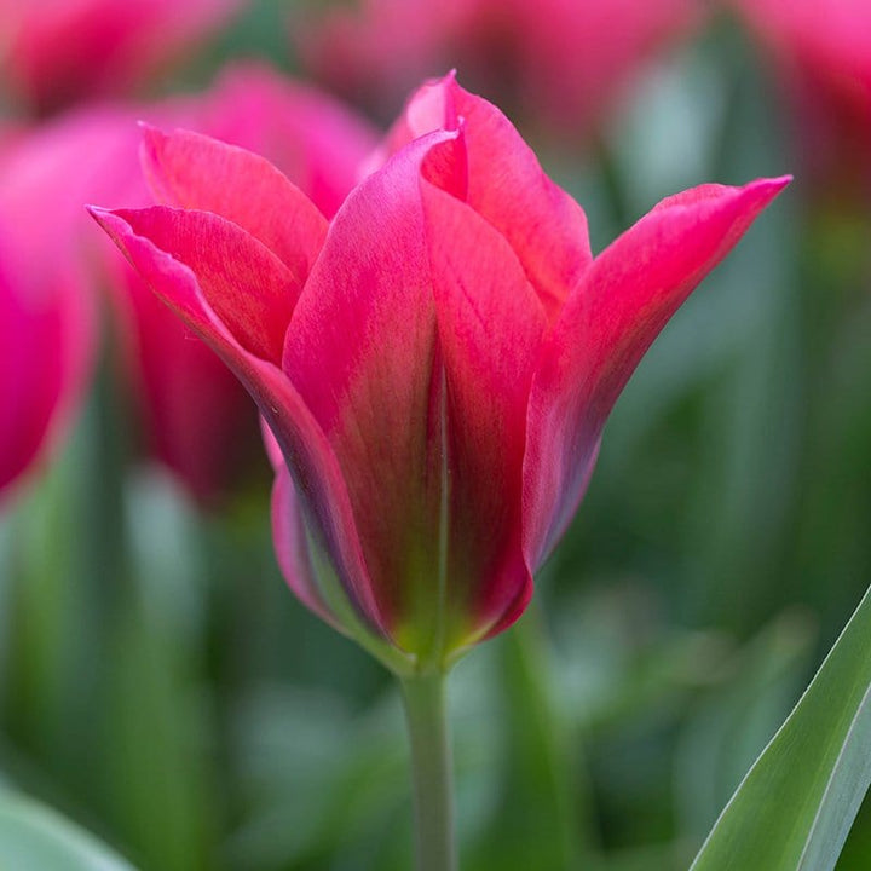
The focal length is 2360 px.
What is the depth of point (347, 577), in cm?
30.5
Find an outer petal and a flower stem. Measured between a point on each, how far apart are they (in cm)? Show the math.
Outer petal: pixel (379, 379), depth ≈ 29.1 cm
Flower stem: pixel (430, 771), depth ≈ 31.1 cm
Offset across the image ≈ 5.2 cm
Depth offset = 31.1 - 29.1 = 2.0 cm
Straight-line distance = √(offset across the image² + depth offset²) = √(5.2² + 2.0²) = 5.6 cm
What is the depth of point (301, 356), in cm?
28.6
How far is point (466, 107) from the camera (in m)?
0.297
